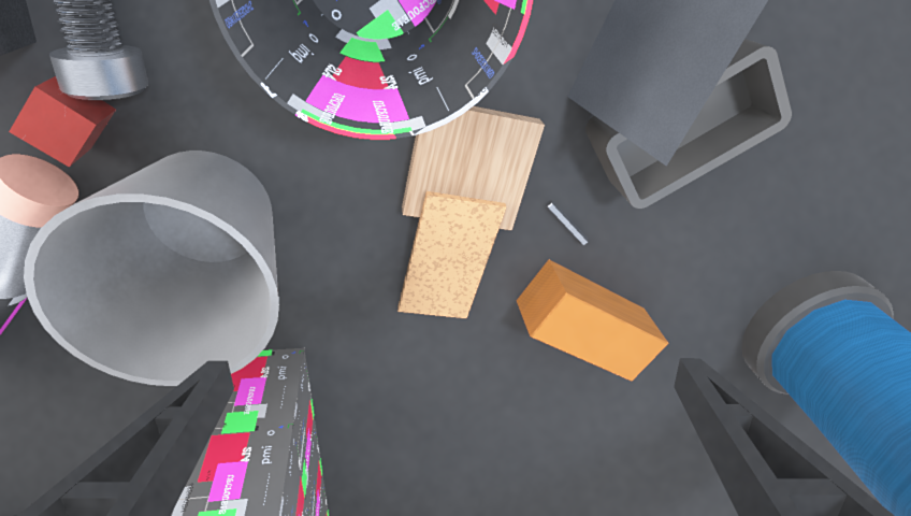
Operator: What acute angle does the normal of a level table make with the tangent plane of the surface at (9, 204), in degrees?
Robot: 85 degrees.
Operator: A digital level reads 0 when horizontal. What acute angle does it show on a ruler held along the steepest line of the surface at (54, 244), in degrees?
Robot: 80 degrees.
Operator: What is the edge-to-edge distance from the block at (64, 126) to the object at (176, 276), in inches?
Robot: 0.8 inches.
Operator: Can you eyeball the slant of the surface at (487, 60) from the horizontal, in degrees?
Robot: 80 degrees.
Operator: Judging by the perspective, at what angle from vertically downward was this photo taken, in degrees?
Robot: 32 degrees.
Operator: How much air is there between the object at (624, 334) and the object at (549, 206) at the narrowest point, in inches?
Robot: 0.7 inches.
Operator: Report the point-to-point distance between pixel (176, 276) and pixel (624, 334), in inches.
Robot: 9.2 inches.
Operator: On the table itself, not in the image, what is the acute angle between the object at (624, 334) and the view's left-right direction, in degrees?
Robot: 32 degrees.
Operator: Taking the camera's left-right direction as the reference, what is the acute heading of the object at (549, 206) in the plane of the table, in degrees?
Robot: 48 degrees.
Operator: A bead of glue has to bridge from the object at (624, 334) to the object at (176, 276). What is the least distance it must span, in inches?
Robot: 5.3 inches.
